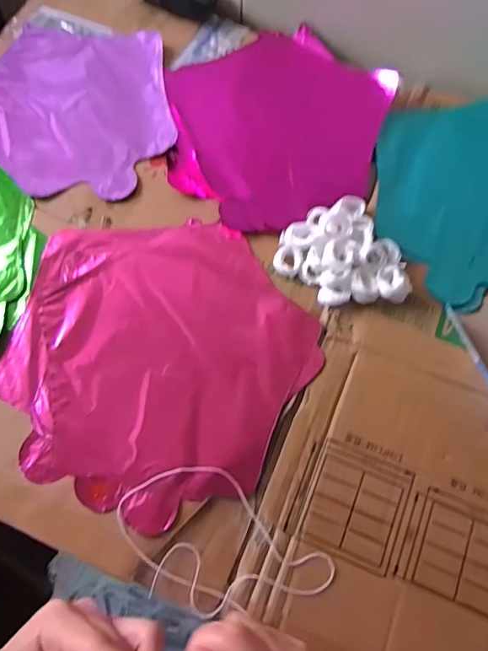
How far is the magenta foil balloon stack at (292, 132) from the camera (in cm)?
50.1
